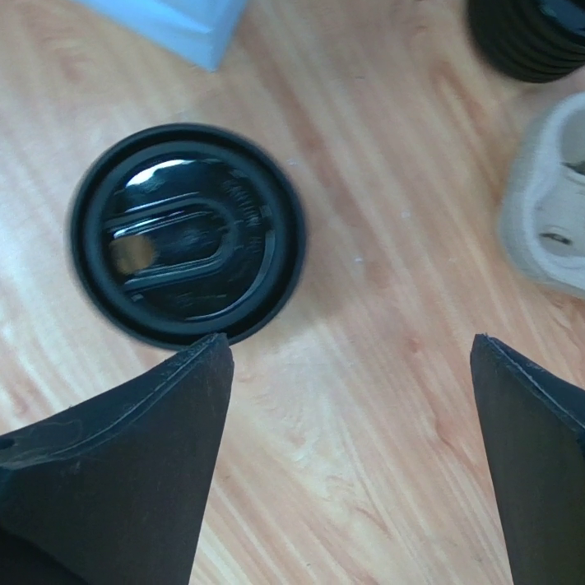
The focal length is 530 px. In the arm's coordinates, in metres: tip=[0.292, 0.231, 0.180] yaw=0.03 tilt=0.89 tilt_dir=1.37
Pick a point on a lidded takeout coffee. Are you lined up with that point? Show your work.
Lidded takeout coffee: pixel (186, 233)
Going straight down, the gripper lands at: (281, 310)
Error right in the picture ≈ -0.047 m
Error up in the picture ≈ 0.036 m
Picture right, in the arm's axes = (cos(yaw), sin(yaw)) = (cos(0.03), sin(0.03)) = (1.000, 0.030)
Picture up, in the arm's axes = (-sin(yaw), cos(yaw)) = (-0.030, 1.000)
Move = error right × picture right + error up × picture up = -0.047 × (1.000, 0.030) + 0.036 × (-0.030, 1.000) = (-0.048, 0.035) m
Goal = tip + move = (0.292, 0.231) + (-0.048, 0.035) = (0.244, 0.266) m
Length of the move = √((-0.048)² + 0.035²) = 0.059 m
Lined up (within 0.02 m)? 0.059 ≥ 0.02, so no
